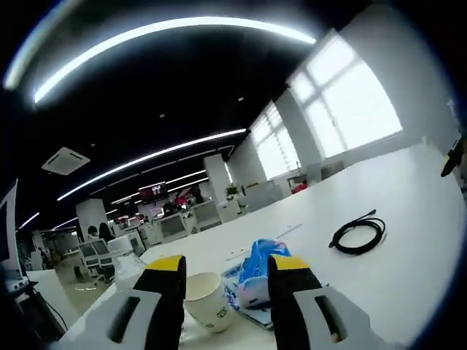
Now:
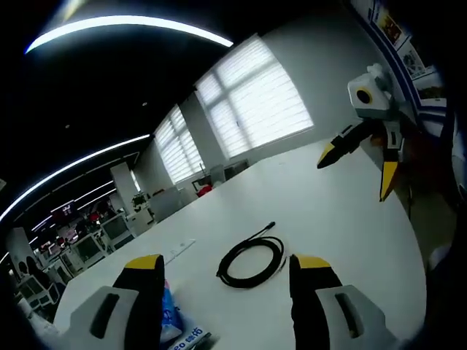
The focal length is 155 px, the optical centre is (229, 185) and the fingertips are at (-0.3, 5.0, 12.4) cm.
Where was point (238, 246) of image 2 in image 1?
[347, 225]
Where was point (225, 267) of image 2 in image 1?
[337, 239]
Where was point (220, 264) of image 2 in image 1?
[333, 236]
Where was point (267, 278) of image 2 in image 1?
[372, 248]
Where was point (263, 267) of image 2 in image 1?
[369, 239]
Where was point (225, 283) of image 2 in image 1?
[339, 250]
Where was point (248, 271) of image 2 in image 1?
[357, 242]
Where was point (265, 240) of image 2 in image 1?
[369, 221]
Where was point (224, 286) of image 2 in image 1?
[338, 253]
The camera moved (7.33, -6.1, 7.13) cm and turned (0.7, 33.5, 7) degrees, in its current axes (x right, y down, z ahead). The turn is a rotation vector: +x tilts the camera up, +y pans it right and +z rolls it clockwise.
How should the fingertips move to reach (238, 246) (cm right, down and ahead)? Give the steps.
Match in image 1: (347, 225)
Lens distortion: noticeable, but triangulation still works here
Without the rotation = (347, 225) rotated by (-0.7, -33.5, -7) degrees = (243, 212)
Parallax in y = 212 − 246 = -34 px
Pixels from centre = 212 − 185 = 27 px
Depth = (focal length × move down − pixels from centre × move ahead) ÷ parallax = (155 × (-6.1) − 27 × 7.13) ÷ (-34) = (-945.5 − 192.51) ÷ (-34) = -1138.01 ÷ (-34) = 33.5 cm
Right of the camera ≈ 2.1 cm
Down from the camera ≈ 14.0 cm
From the fingertips = (right, down, depth) − fingertips = (2.1, 14.0, 33.5) − (-0.3, 5.0, 12.4) = (2.4, 9.0, 21.1) cm
Would the fingertips close on that exact spot? no
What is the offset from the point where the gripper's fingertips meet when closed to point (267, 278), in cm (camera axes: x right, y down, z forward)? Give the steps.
Match in image 1: (372, 248)
Lens distortion: too large to triangulate
Depth ≈ 21.5 cm
Right of the camera ≈ 6.2 cm
Down from the camera ≈ 15.3 cm
From the fingertips = (right, down, depth) − fingertips = (6.2, 15.3, 21.5) − (-0.3, 5.0, 12.4) = (6.5, 10.3, 9.1) cm
Would the fingertips close on that exact spot? no
